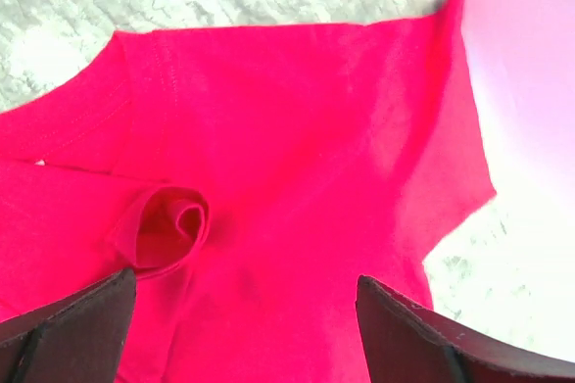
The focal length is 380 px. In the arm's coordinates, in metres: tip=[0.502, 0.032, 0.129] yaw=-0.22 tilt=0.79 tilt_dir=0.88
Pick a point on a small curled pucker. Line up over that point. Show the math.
Small curled pucker: pixel (168, 229)
Where the gripper would land: (197, 246)
Error right in the image ~ -0.013 m
Error up in the image ~ 0.008 m
Image right, in the arm's axes = (cos(yaw), sin(yaw)) = (cos(-0.22), sin(-0.22)) = (0.976, -0.218)
Image up, in the arm's axes = (-sin(yaw), cos(yaw)) = (0.218, 0.976)
Move = error right * image right + error up * image up = -0.013 * (0.976, -0.218) + 0.008 * (0.218, 0.976) = (-0.011, 0.011) m
Goal = tip + move = (0.502, 0.032) + (-0.011, 0.011) = (0.491, 0.043) m
Distance to move = sqrt((-0.011)**2 + 0.011**2) = 0.016 m
Lined up before moving (within 0.02 m)? 0.016 < 0.02, so yes
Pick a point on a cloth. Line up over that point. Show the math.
Cloth: pixel (320, 146)
Where the gripper would land: (197, 246)
Error right in the image ~ 0.095 m
Error up in the image ~ 0.057 m
Image right, in the arm's axes = (cos(yaw), sin(yaw)) = (cos(-0.22), sin(-0.22)) = (0.976, -0.218)
Image up, in the arm's axes = (-sin(yaw), cos(yaw)) = (0.218, 0.976)
Move = error right * image right + error up * image up = 0.095 * (0.976, -0.218) + 0.057 * (0.218, 0.976) = (0.105, 0.035) m
Goal = tip + move = (0.502, 0.032) + (0.105, 0.035) = (0.607, 0.067) m
Distance to move = sqrt(0.105**2 + 0.035**2) = 0.111 m
Lined up before moving (within 0.02 m)? 0.111 >= 0.02, so no
